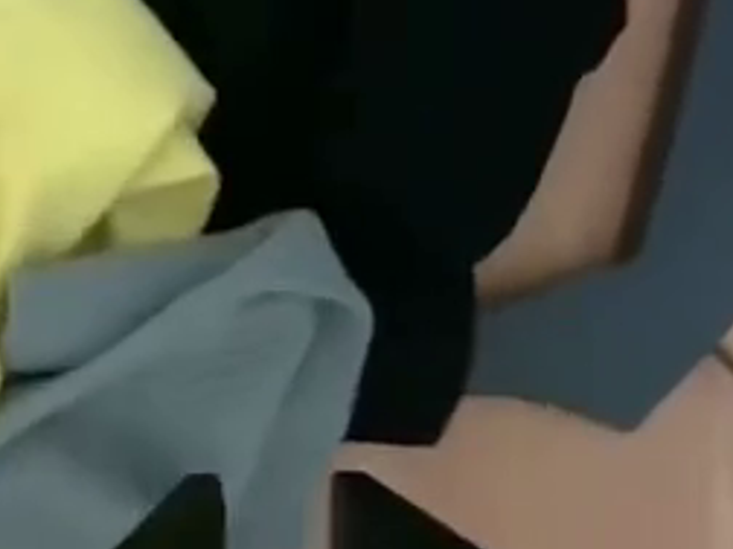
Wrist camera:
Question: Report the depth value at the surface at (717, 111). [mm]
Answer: 271

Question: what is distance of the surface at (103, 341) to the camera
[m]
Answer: 0.185

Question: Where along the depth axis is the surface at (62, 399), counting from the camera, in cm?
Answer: 18.0

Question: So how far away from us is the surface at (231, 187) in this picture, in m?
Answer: 0.213

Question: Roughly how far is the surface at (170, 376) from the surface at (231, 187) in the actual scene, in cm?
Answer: 4.7

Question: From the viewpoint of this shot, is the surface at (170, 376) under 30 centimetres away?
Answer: yes

